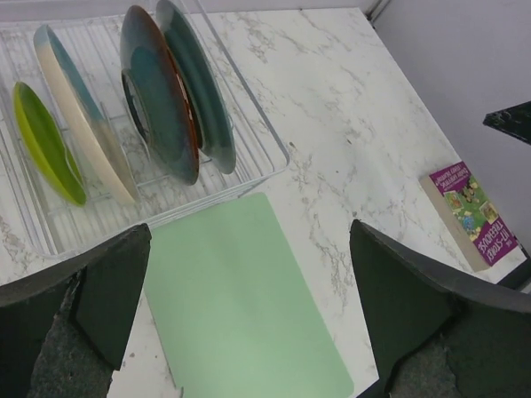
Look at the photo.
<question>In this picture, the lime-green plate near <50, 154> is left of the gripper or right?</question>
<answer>In the photo, the lime-green plate near <50, 154> is found to the left of the gripper.</answer>
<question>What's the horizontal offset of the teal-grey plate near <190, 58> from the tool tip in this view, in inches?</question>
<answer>The side-to-side move that centers the gripper on the teal-grey plate near <190, 58> is 2.3 inches left.</answer>
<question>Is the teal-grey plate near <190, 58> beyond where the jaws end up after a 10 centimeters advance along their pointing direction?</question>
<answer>Yep.</answer>
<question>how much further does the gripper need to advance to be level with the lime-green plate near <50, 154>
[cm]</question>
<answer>Along where the gripper points, the separation between its tips and the lime-green plate near <50, 154> is 16.2 centimeters.</answer>
